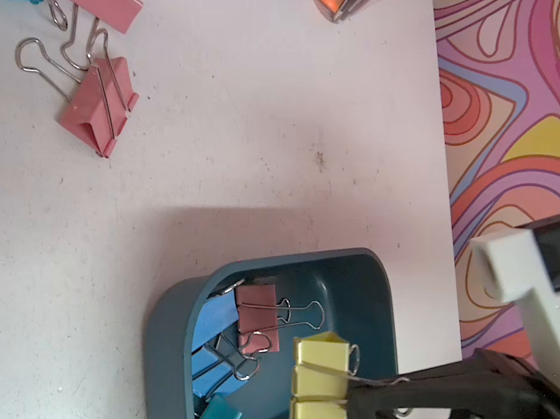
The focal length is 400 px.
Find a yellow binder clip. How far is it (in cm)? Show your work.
Pixel: (321, 375)
Opposite edges: (292, 377), (349, 381)
Size in the image = sqrt((349 - 292)^2 + (381 - 377)^2) = 57 px
Physical size: about 3.5 cm
Distance from the camera = focal length * physical size / size in the image = 400 * 3.5 / 57 = 24.6 cm
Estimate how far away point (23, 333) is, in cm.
21.8
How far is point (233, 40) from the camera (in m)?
0.35
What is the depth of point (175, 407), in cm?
22.3
